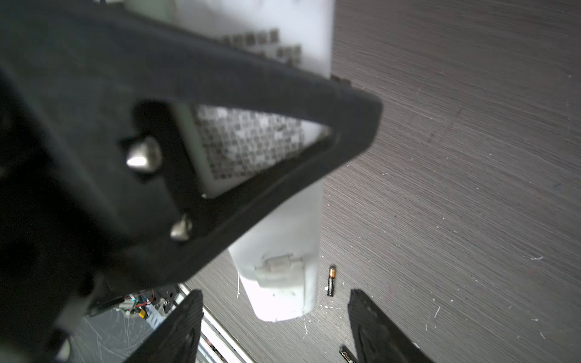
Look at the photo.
* **lateral correction for the battery seen at column 331, row 269:** right
* **TCP advance needed to reach the battery seen at column 331, row 269:** 0.181 metres
